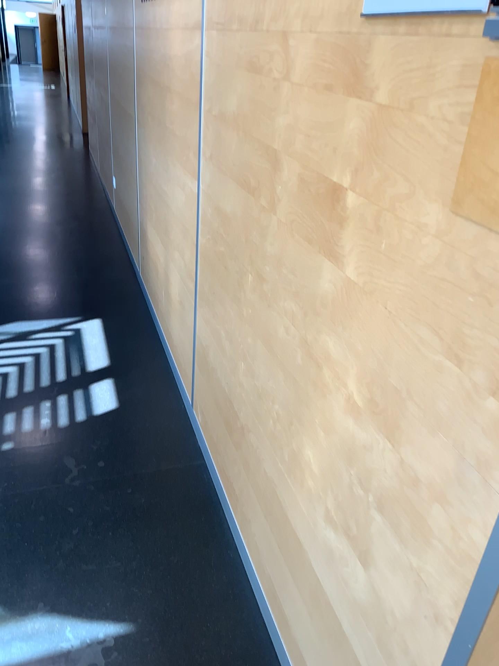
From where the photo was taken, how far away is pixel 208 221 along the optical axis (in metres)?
1.97

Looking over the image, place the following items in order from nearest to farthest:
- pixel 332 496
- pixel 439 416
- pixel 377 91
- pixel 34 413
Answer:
pixel 439 416 → pixel 377 91 → pixel 332 496 → pixel 34 413

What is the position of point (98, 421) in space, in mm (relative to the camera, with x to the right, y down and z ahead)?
(-660, 421, 2453)

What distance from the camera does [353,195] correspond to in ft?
3.18

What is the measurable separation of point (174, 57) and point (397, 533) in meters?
2.02

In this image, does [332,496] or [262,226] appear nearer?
[332,496]

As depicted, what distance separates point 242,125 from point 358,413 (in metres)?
0.91

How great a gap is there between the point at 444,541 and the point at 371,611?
316 mm

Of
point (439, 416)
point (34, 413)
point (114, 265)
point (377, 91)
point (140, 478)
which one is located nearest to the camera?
point (439, 416)

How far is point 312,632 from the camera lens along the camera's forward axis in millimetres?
1312

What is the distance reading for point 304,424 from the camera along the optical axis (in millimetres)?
1264

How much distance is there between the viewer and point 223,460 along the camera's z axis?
197 cm

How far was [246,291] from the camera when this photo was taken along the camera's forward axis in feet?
5.20

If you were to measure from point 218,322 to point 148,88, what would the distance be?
167 cm

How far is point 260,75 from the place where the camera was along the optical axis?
53.7 inches

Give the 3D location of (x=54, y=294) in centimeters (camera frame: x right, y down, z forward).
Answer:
(-125, -20, 359)

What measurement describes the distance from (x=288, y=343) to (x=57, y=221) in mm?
3992

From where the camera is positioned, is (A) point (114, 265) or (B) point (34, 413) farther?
(A) point (114, 265)

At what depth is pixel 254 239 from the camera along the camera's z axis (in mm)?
1488

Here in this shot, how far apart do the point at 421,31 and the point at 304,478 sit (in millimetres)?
926

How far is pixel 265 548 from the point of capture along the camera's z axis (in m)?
1.60

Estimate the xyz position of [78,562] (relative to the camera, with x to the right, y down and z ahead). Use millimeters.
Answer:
(-549, 760, 1792)
